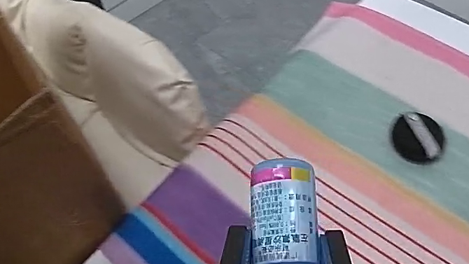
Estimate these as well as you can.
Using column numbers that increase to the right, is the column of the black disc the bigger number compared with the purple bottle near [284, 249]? yes
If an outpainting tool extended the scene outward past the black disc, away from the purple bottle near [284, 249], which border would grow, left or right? right
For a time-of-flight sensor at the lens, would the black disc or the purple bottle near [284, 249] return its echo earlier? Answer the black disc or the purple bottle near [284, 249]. the purple bottle
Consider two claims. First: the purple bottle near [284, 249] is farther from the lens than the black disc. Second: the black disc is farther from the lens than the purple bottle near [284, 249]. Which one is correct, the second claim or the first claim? the second claim
